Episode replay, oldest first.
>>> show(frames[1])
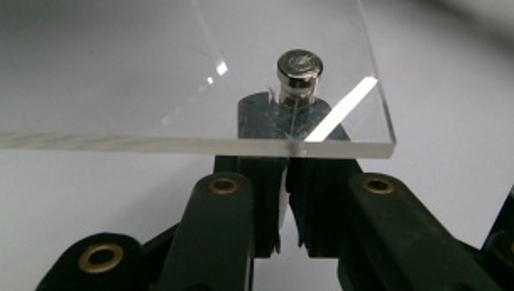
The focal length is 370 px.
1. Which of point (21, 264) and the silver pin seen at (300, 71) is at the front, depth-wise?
silver pin seen at (300, 71)
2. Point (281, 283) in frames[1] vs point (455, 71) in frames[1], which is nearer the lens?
point (281, 283) in frames[1]
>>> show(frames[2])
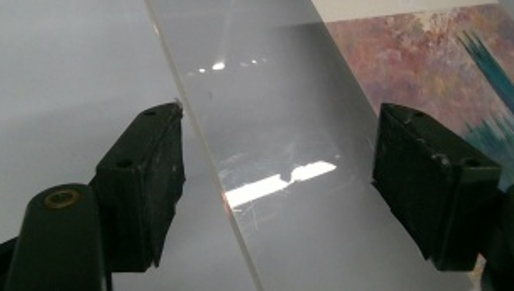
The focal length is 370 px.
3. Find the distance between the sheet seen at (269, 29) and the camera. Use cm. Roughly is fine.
17
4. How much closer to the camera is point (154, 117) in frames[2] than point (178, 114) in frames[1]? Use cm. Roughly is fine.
4
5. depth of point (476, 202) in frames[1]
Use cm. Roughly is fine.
17
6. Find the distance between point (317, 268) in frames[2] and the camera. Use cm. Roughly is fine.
15
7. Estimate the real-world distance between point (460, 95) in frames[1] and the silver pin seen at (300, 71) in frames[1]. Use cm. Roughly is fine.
18
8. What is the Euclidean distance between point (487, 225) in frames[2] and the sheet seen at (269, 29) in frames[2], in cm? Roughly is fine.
13
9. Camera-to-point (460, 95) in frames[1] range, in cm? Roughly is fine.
22
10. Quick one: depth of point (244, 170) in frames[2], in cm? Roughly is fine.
15
